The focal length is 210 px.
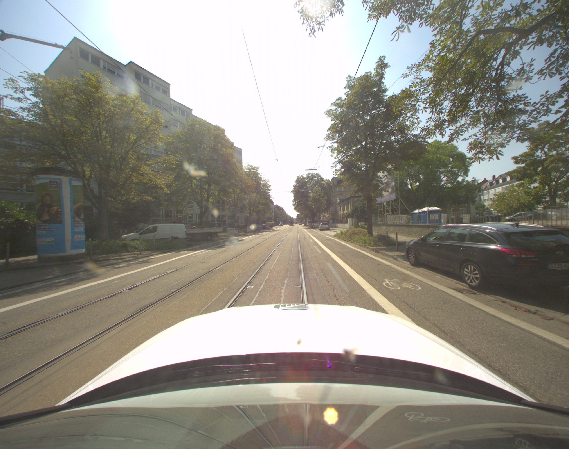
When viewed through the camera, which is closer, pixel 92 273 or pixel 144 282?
pixel 144 282

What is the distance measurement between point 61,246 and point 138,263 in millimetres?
3443

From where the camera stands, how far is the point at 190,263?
8.92m

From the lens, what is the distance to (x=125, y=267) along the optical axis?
8.99 meters

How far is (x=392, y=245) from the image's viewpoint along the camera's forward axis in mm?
12290

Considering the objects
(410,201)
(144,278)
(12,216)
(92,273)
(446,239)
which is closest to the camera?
(446,239)

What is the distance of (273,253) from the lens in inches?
422

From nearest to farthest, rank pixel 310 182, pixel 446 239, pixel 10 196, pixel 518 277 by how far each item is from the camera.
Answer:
pixel 518 277 < pixel 446 239 < pixel 10 196 < pixel 310 182

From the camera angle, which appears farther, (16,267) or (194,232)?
(194,232)

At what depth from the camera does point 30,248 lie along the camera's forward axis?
1247 centimetres

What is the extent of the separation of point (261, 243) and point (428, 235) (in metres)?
11.9

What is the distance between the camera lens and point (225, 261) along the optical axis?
9.24m

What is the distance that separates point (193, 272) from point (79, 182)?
8.39m

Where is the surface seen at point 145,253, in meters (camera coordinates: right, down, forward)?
(-8.71, 1.81, 12.97)

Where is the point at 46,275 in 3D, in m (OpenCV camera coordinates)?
(-8.94, 1.89, 7.86)

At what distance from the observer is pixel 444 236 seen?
238 inches

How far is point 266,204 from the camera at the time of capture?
211 feet

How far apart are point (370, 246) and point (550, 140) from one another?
8.56 meters

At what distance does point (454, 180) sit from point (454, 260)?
3482 centimetres

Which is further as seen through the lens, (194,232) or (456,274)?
(194,232)

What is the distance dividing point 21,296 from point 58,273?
3.13m

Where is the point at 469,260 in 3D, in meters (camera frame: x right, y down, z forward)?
(4.39, 0.89, 5.18)

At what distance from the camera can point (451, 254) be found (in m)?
5.67
